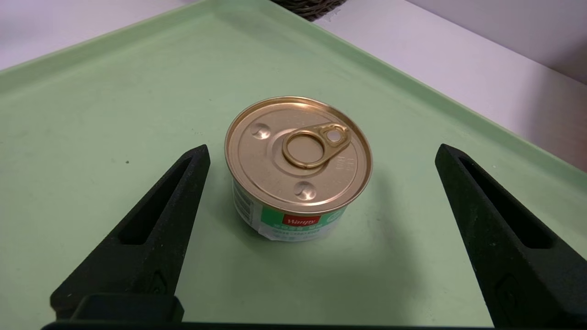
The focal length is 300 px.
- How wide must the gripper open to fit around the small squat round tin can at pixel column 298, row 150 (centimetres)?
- Around 6.2 centimetres, I'd say.
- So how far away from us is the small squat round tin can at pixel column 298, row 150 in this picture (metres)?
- Roughly 0.133 metres.
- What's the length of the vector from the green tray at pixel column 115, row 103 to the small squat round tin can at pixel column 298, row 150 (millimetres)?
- Looks like 124 millimetres.
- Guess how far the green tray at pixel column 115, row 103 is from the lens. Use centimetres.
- The green tray at pixel column 115, row 103 sits about 17.9 centimetres away.
